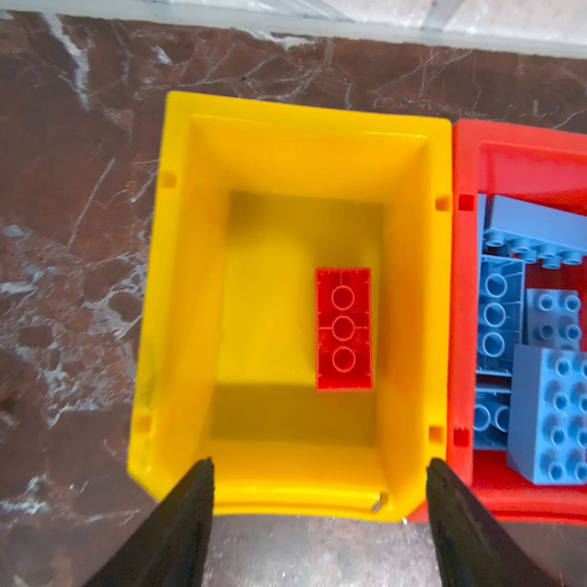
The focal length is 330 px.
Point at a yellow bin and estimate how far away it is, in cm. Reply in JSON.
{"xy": [293, 190], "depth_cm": 20.2}
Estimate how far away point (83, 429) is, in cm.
19.4
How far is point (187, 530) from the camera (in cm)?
7.8
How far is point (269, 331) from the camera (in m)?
0.203
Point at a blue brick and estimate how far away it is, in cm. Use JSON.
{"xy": [551, 439], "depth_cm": 16.1}
